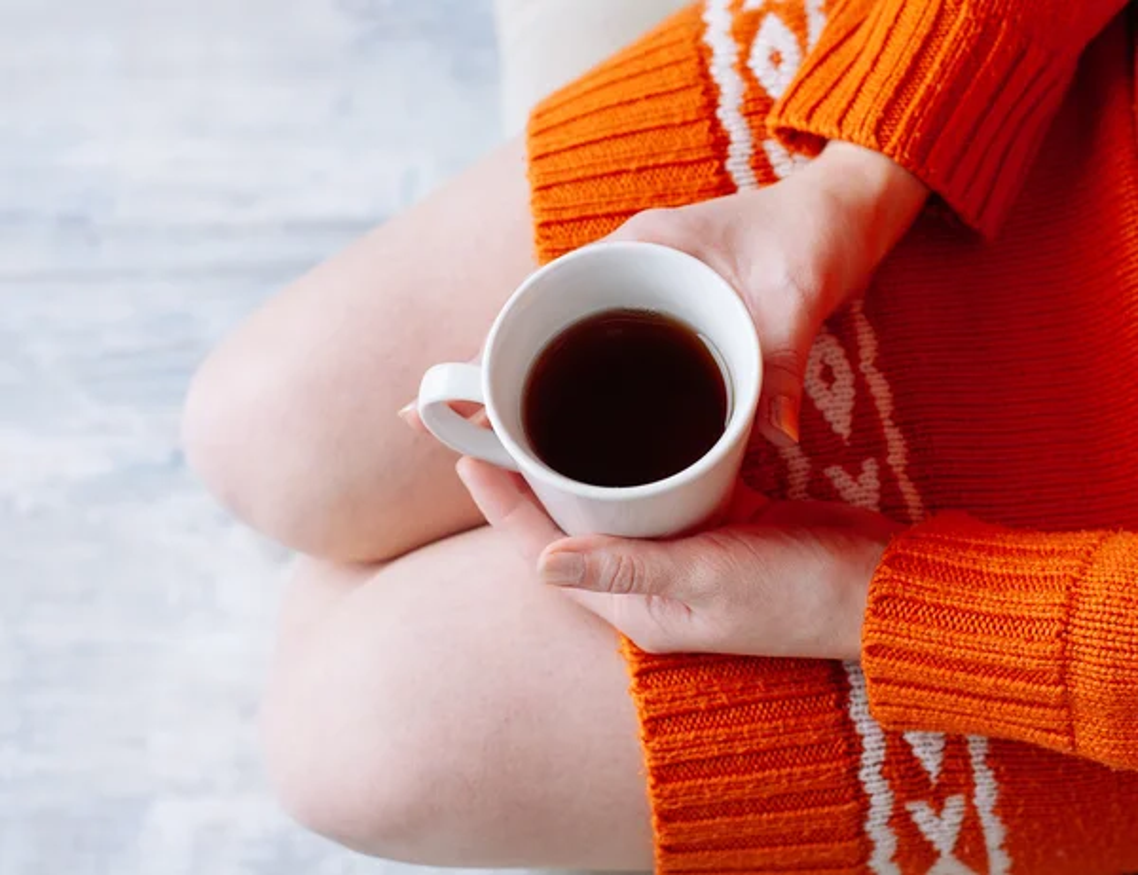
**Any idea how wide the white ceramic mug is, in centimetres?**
9.2 centimeters

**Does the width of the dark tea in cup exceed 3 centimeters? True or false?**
true

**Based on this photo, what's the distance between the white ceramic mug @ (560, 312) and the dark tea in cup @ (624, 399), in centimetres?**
3.8 centimeters

